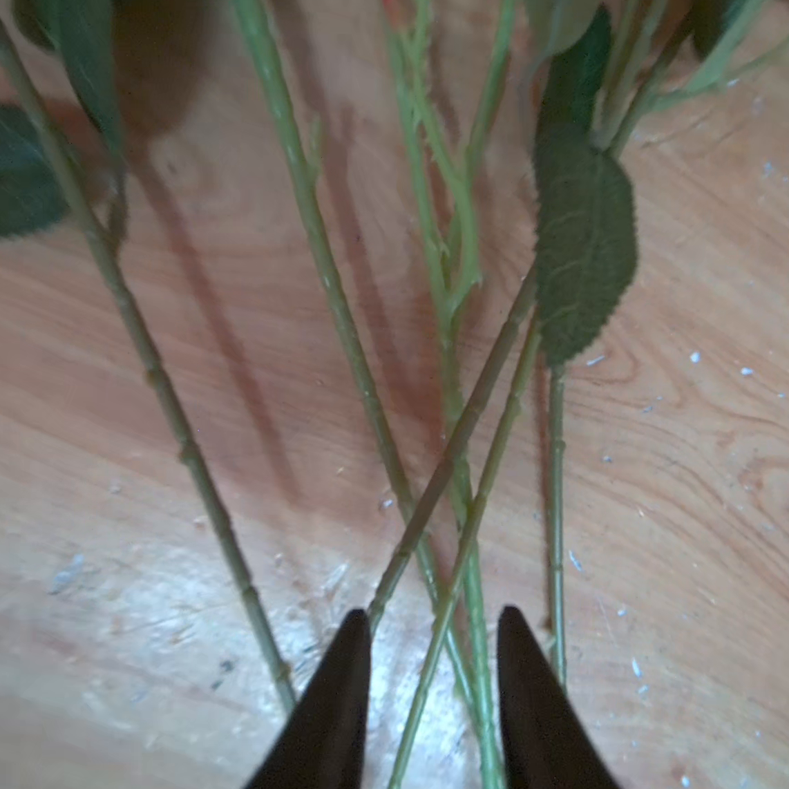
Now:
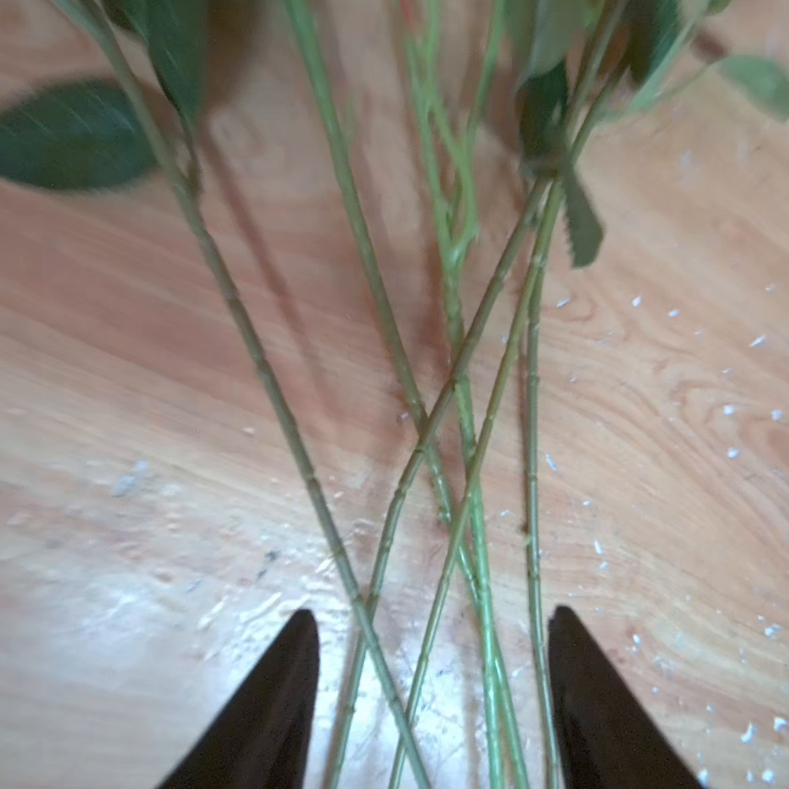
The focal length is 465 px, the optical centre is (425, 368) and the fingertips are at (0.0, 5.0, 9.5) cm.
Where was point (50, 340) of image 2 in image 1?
out of view
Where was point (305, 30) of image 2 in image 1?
[257, 35]
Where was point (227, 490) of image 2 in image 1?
[175, 589]
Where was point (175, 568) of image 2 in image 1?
[118, 676]
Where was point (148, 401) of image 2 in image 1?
[85, 486]
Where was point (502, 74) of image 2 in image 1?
[518, 66]
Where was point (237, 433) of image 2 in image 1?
[186, 523]
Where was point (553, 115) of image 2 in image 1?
[592, 104]
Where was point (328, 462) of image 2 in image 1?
[294, 559]
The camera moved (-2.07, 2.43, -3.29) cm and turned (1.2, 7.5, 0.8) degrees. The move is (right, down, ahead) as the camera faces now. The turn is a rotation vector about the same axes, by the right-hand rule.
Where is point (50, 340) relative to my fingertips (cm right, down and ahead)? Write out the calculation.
Same point in image 1: out of view, so can't triangulate
Depth ≈ 13.8 cm
Right of the camera = (x − centre x) × depth ÷ focal length = (50 − 425) × 13.8 ÷ 465 = -11.1 cm
Down from the camera = (y − centre y) × depth ÷ focal length = (340 − 368) × 13.8 ÷ 465 = -0.8 cm
Offset = (right, down, depth) − fingertips = (-11.1, -0.8, 13.8) − (0.0, 5.0, 9.5) = (-11.1, -5.8, 4.3) cm
Would closing now pinch that exact spot? no
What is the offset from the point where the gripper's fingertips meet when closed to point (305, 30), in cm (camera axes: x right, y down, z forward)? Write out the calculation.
Same point in image 1: (257, 35)
Lens distortion: small
Without the rotation = (257, 35) rotated by (-1.2, -7.5, -0.8) degrees = (183, 33)
Shift in x = 183 − 305 = -122 px
Pixels from centre = 183 − 425 = -242 px
Depth = (focal length × move right − pixels from centre × move ahead) ÷ shift = (465 × (-2.07) − (-242) × (-3.29)) ÷ (-122) = (-962.55 − 796.18) ÷ (-122) = -1758.73 ÷ (-122) = 14.4 cm
Right of the camera ≈ -3.8 cm
Down from the camera ≈ -9.8 cm
Offset = (right, down, depth) − fingertips = (-3.8, -9.8, 14.4) − (0.0, 5.0, 9.5) = (-3.8, -14.8, 4.9) cm
Would closing now pinch that exact spot? no
